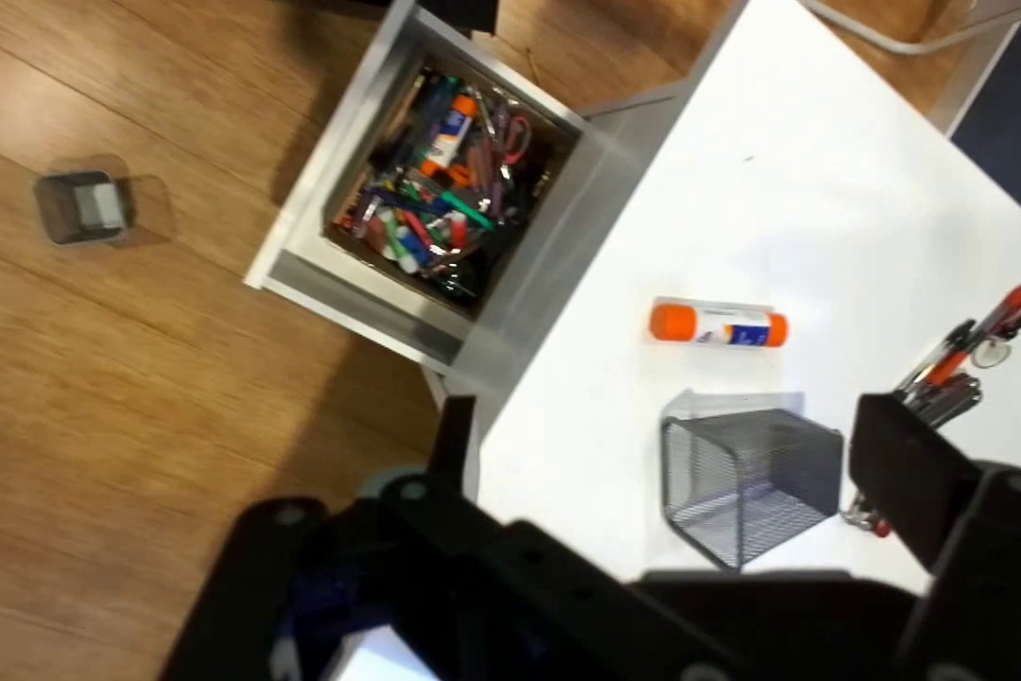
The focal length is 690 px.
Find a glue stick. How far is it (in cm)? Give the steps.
Position in the image: (685, 323)
Opposite edges: (651, 318), (786, 332)
Span in pixels = √((786 − 651)² + (332 − 318)²) = 136 px
Real span ≈ 10.4 cm
Distance from the camera = focal length × real span / span in pixels = 690 × 10.4 / 136 = 52.8 cm
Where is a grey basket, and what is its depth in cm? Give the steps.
Position in the image: (752, 462)
Opposite edges: (664, 492), (840, 486)
Span in pixels = √((840 − 664)² + (492 − 486)²) = 176 px
Real span ≈ 15.1 cm
Distance from the camera = focal length × real span / span in pixels = 690 × 15.1 / 176 = 59.2 cm
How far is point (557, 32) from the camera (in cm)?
115.5
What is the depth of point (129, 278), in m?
1.078
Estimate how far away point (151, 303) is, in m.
1.093
